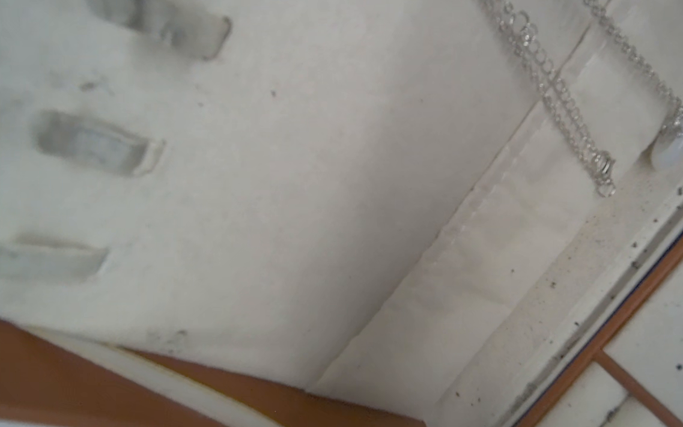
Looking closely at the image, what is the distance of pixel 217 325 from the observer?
9.7cm

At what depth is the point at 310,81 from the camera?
0.084 meters

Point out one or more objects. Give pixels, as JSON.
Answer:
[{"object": "cream strap", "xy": [207, 393]}, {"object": "thin silvery jewelry chain", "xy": [525, 25]}]

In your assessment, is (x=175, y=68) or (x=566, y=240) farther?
(x=566, y=240)

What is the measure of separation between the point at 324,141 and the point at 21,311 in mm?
62

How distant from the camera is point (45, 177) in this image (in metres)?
0.074

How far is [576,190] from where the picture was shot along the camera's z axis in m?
0.113

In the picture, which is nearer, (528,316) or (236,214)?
(236,214)

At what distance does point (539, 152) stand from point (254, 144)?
77 mm

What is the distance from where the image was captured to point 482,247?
0.383ft

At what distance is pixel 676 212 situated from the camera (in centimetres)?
10.1

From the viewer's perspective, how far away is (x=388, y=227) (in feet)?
0.350

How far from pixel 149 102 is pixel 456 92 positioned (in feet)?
0.214

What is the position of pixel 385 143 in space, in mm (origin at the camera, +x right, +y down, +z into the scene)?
(11, -15, 95)

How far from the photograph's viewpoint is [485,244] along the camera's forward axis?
116 mm

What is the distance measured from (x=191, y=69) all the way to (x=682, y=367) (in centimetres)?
13.1

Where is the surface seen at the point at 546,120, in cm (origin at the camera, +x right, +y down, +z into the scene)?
(5.7, -2.4, 10.5)
